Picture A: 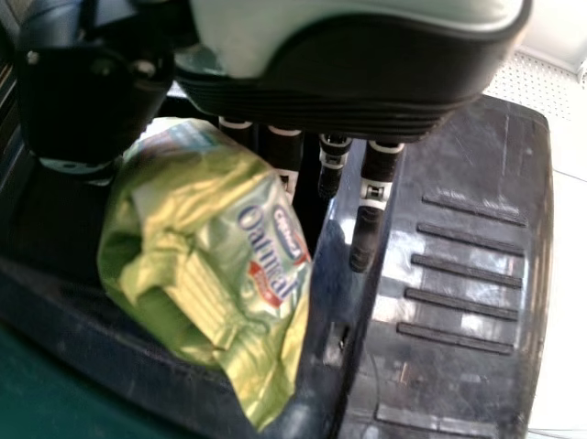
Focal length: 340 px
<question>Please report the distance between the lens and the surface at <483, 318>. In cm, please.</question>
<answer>14.9</answer>
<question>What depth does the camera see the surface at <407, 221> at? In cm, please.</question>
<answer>16.9</answer>
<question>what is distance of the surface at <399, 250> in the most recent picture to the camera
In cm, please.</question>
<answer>16.3</answer>
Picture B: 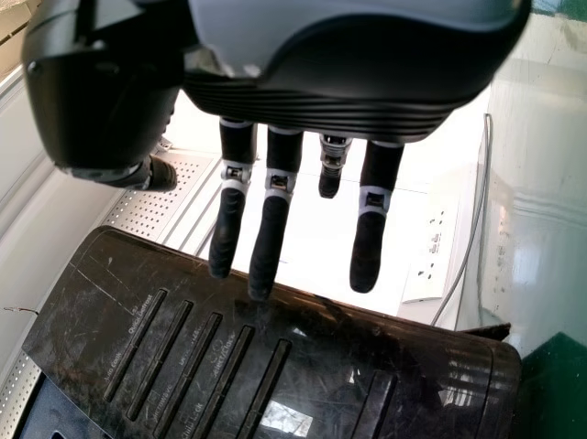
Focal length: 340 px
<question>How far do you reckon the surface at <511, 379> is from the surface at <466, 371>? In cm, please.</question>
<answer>2.0</answer>
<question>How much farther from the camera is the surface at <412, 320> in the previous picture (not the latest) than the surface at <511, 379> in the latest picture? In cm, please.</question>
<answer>3.4</answer>
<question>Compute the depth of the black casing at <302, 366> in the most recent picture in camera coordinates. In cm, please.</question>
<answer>13.6</answer>
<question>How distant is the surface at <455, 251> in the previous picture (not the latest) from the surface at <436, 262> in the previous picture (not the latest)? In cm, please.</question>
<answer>1.2</answer>
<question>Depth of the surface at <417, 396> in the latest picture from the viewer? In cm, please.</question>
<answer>12.1</answer>
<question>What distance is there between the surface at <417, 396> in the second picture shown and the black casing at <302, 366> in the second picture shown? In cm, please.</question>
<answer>4.8</answer>
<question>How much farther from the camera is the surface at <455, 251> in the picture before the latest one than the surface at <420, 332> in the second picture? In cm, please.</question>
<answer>2.4</answer>
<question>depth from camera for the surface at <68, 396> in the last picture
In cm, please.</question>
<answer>13.0</answer>
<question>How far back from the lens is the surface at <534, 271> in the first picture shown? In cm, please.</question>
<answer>15.4</answer>
